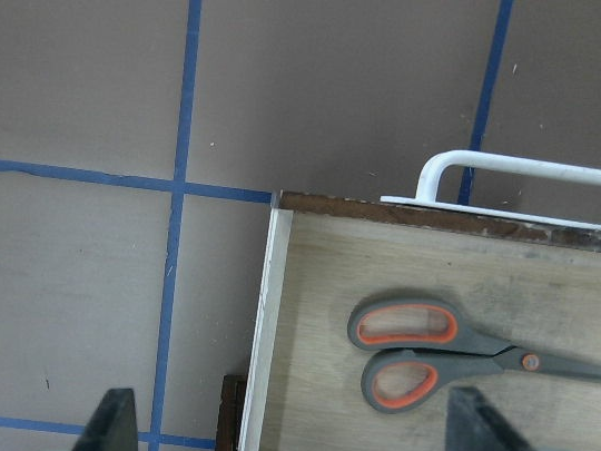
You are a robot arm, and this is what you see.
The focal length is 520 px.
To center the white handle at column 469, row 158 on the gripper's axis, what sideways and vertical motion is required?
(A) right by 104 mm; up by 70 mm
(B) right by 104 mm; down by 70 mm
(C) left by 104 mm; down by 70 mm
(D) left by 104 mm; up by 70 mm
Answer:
A
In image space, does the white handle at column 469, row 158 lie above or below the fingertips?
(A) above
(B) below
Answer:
A
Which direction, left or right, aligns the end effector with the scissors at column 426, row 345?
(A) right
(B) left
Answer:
A
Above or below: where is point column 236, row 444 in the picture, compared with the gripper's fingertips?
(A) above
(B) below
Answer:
B
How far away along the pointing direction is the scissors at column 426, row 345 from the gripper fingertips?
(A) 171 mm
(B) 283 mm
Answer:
A
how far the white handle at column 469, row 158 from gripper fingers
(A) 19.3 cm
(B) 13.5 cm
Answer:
A
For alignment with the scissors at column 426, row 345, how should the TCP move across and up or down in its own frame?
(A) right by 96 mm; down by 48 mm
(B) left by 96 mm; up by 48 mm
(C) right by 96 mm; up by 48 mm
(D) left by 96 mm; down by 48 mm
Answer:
A
